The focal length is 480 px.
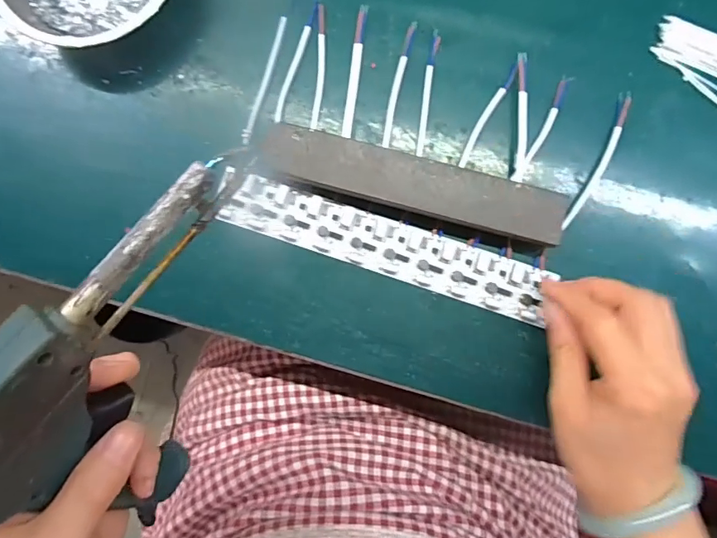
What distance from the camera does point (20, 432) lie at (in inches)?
7.00

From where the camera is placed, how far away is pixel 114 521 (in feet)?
0.854

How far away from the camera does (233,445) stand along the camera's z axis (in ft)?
1.377

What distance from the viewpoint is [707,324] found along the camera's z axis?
0.348m

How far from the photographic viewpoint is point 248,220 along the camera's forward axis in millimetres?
328

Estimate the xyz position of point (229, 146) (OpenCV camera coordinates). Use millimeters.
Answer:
(-92, -88, 328)

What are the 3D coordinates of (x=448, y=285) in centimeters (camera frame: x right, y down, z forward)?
(6.1, 1.0, 33.7)

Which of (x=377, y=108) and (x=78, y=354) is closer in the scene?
(x=78, y=354)

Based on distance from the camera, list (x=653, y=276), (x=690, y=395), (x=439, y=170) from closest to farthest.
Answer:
(x=690, y=395)
(x=439, y=170)
(x=653, y=276)

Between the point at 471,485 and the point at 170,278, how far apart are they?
29.2cm

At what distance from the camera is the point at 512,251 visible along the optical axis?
0.336 m

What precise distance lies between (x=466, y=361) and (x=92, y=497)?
0.760 feet

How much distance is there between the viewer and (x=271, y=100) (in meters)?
0.329

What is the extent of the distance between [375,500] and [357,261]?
0.573ft

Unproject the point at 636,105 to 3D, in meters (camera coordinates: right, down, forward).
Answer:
(0.198, -0.119, 0.345)

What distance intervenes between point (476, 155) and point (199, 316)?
224 millimetres

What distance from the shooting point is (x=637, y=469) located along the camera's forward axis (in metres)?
0.272

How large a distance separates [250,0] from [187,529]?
410mm

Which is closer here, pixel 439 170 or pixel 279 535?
pixel 439 170

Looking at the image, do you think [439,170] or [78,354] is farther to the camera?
[439,170]

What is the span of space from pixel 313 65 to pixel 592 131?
0.670 ft

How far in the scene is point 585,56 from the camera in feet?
1.113

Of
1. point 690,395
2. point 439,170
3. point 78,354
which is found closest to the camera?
point 78,354
